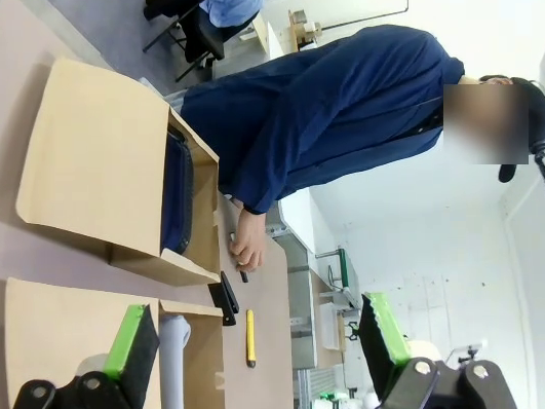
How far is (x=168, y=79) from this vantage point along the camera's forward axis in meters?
2.40

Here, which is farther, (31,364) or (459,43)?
(459,43)

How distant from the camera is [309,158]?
85.1cm

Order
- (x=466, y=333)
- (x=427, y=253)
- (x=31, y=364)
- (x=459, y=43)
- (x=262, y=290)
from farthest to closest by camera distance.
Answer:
(x=427, y=253)
(x=466, y=333)
(x=459, y=43)
(x=262, y=290)
(x=31, y=364)

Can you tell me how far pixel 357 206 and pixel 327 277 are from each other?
160.9 centimetres

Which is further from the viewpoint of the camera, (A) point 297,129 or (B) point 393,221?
(B) point 393,221

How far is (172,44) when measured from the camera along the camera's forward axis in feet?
8.21

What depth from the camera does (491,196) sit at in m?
3.74

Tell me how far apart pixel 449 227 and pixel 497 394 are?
423.6cm

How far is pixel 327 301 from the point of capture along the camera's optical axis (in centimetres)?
249.4

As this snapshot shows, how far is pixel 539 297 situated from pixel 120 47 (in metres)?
4.01

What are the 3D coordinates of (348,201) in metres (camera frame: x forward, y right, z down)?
(4.014, 0.832, -0.028)

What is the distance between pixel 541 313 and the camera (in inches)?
109.51

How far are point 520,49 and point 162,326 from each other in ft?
11.03

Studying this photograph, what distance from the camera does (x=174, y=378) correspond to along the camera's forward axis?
43.4 cm

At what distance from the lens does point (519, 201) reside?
3.37 m

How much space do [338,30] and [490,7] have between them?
125.8 centimetres

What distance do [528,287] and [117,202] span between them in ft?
13.00

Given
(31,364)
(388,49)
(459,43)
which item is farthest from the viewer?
(459,43)

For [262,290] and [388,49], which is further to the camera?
[262,290]

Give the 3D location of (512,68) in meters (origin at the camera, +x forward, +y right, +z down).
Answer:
(2.645, 2.128, -1.188)

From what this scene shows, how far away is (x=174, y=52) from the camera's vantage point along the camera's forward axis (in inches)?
99.24

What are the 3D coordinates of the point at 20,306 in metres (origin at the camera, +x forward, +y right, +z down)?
(0.278, -0.232, 0.095)
